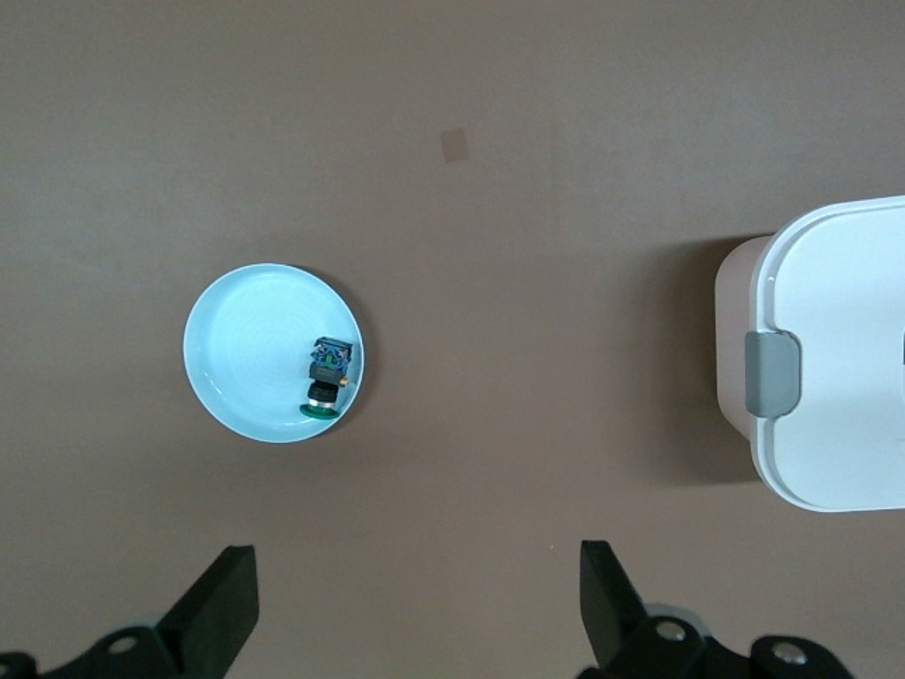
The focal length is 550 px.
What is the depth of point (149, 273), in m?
0.56
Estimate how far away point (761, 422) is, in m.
0.41
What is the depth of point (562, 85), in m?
0.52
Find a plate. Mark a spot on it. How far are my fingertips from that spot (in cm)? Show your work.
Where the fingertips would meet: at (422, 553), depth ≈ 16.4 cm
Plate: at (256, 324), depth ≈ 56.5 cm
Forward = object depth − fingertip depth = 56.5 − 16.4 = 40.1 cm
Right of the fingertips ≈ -19.6 cm
Down from the fingertips ≈ -8.4 cm
Straight-line distance = √(forward² + right² + down²) = √(40.1² + (-19.6)² + (-8.4)²) = 45.4 cm
